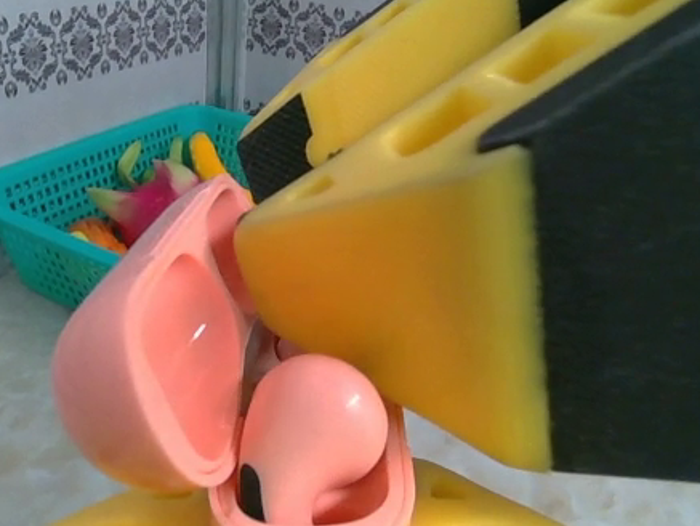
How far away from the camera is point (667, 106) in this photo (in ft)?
0.17

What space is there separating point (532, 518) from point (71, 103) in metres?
0.65

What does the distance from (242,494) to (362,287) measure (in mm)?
24

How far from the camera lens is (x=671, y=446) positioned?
2.55 inches

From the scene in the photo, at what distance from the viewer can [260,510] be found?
0.203 ft

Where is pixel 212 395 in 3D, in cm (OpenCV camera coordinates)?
(-1.5, 1.4, 6.7)

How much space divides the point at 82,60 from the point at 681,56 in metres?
0.66

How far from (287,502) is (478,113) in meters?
0.04

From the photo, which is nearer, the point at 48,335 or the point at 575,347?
the point at 575,347

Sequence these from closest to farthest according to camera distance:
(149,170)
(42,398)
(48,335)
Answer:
(42,398)
(48,335)
(149,170)

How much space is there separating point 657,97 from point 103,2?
67.2cm

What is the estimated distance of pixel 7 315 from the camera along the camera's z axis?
0.54 metres

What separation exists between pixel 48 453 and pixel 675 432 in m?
0.45

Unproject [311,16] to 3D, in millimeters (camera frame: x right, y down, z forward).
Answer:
(-46, -291, 746)

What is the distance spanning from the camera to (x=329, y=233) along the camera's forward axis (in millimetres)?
66

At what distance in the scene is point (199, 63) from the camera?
78.2 centimetres

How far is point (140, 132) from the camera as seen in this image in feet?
2.30

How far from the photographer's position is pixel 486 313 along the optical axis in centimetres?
5.9

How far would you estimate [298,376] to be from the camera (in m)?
0.06

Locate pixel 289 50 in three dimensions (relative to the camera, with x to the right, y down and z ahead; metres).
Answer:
(-0.076, -0.262, 0.776)

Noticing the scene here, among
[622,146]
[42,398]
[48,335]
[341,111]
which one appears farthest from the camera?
[48,335]

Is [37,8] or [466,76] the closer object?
[466,76]

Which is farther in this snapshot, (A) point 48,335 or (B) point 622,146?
(A) point 48,335
